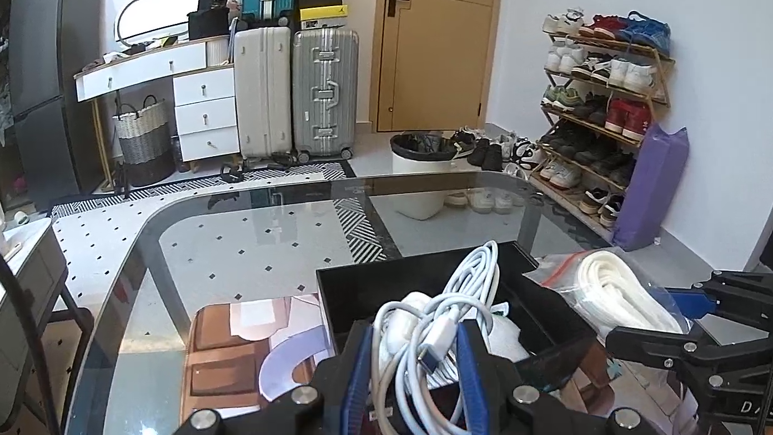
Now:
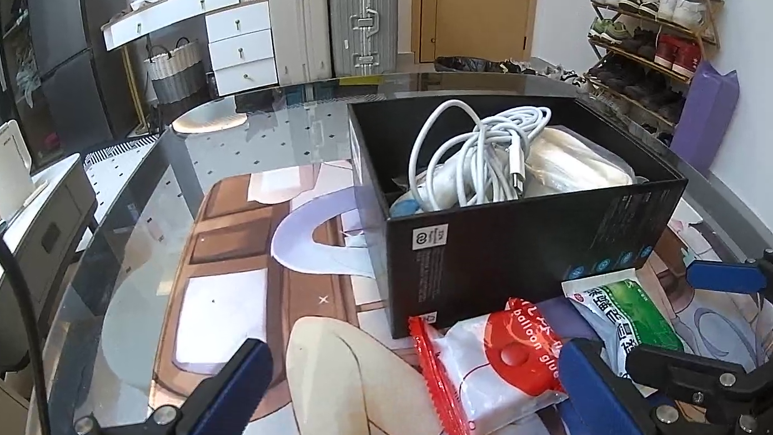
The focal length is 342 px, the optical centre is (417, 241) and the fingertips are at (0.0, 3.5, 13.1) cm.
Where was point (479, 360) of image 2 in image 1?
out of view
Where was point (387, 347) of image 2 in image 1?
out of view
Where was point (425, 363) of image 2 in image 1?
out of view
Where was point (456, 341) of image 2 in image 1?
out of view
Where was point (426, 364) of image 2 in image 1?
out of view
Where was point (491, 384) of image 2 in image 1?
out of view
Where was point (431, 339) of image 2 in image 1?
out of view
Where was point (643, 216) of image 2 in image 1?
[557, 364]
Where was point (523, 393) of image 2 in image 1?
out of view
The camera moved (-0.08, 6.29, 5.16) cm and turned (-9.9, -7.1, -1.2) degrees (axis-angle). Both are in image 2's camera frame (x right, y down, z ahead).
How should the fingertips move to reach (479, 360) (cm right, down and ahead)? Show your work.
Same point in image 1: out of view, so can't triangulate
Depth ≈ 12.9 cm
Right of the camera ≈ 2.5 cm
Down from the camera ≈ 4.7 cm
From the fingertips = (right, down, depth) − fingertips = (2.5, 4.7, 12.9) − (0.0, 3.5, 13.1) = (2.5, 1.2, -0.2) cm
Between the fingers? maybe
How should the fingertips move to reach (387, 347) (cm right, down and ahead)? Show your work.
Same point in image 1: out of view, so can't triangulate
Depth ≈ 15.6 cm
Right of the camera ≈ -1.4 cm
Down from the camera ≈ 5.0 cm
From the fingertips = (right, down, depth) − fingertips = (-1.4, 5.0, 15.6) − (0.0, 3.5, 13.1) = (-1.4, 1.5, 2.5) cm
Between the fingers? no
